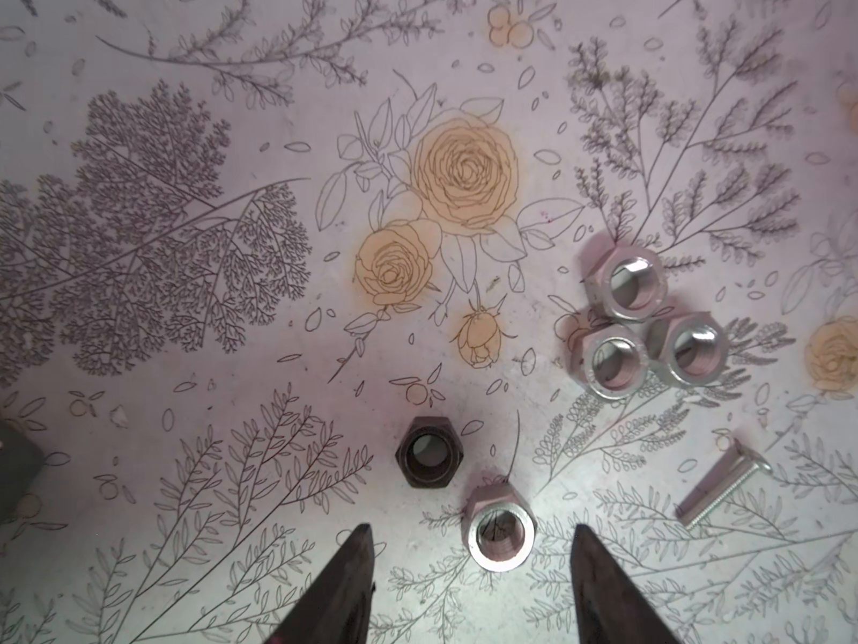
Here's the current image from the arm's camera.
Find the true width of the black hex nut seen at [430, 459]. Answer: around 21 mm
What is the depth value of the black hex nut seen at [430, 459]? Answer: around 126 mm
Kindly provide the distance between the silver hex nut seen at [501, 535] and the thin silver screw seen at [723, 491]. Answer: around 82 mm
